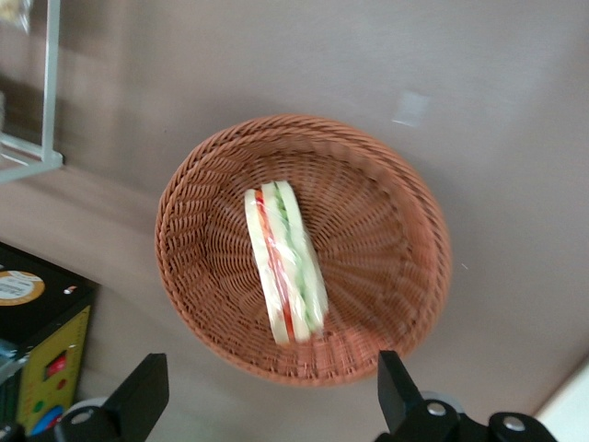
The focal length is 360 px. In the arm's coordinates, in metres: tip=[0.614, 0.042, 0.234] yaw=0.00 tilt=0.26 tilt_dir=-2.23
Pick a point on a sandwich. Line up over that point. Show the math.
Sandwich: pixel (286, 262)
Spot straight below the gripper: (318, 198)
Gap right in the picture ≈ -0.020 m
Gap up in the picture ≈ -0.036 m
Picture right, in the arm's axes = (cos(yaw), sin(yaw)) = (cos(0.00), sin(0.00)) = (1.000, 0.000)
Picture up, in the arm's axes = (-sin(yaw), cos(yaw)) = (0.000, 1.000)
Move = gap right * picture right + gap up * picture up = -0.020 * (1.000, 0.000) + (-0.036) * (0.000, 1.000) = (-0.020, -0.036) m
New position = tip + move = (0.614, 0.042) + (-0.020, -0.036) = (0.594, 0.006) m
Length of the move = sqrt((-0.020)^2 + (-0.036)^2) = 0.041 m
Already lined up (within 0.02 m)? 0.041 >= 0.02, so no
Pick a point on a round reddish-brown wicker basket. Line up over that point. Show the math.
Round reddish-brown wicker basket: pixel (376, 231)
Spot straight below the gripper: (318, 198)
Gap right in the picture ≈ 0.062 m
Gap up in the picture ≈ -0.034 m
Picture right, in the arm's axes = (cos(yaw), sin(yaw)) = (cos(0.00), sin(0.00)) = (1.000, 0.000)
Picture up, in the arm's axes = (-sin(yaw), cos(yaw)) = (0.000, 1.000)
Move = gap right * picture right + gap up * picture up = 0.062 * (1.000, 0.000) + (-0.034) * (0.000, 1.000) = (0.062, -0.034) m
New position = tip + move = (0.614, 0.042) + (0.062, -0.034) = (0.676, 0.008) m
Length of the move = sqrt(0.062^2 + (-0.034)^2) = 0.071 m
Already lined up (within 0.02 m)? 0.071 >= 0.02, so no
